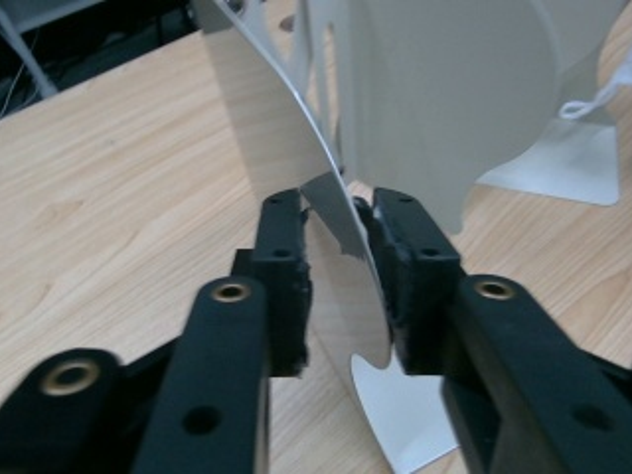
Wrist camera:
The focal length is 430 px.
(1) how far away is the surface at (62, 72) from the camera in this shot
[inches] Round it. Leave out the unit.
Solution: 73
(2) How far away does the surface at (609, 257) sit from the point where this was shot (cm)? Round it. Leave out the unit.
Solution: 25
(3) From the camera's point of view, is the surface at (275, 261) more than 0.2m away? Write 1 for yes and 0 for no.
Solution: 0
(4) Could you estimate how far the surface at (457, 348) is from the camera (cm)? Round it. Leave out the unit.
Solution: 8
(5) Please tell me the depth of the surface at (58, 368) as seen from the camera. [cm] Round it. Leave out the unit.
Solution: 6
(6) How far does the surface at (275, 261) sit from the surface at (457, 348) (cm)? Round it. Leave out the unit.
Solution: 4
